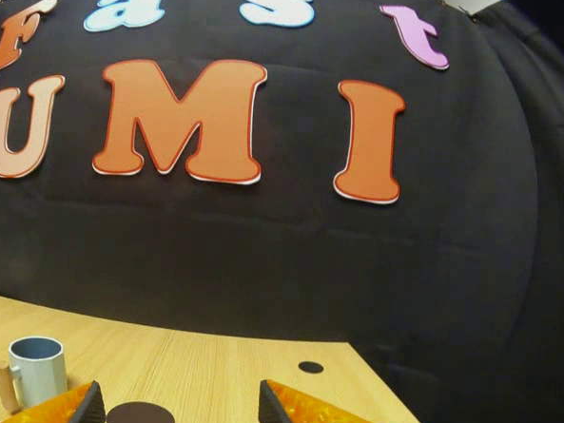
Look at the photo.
Between point <184, 171> and the round dark coaster @ <140, 421>, the nearer to the camera turns out to be the round dark coaster @ <140, 421>.
Comparing point <143, 237> with point <145, 341>, the object at greater depth is point <143, 237>.
The camera sees point <250, 255> at a depth of 59.4 centimetres.
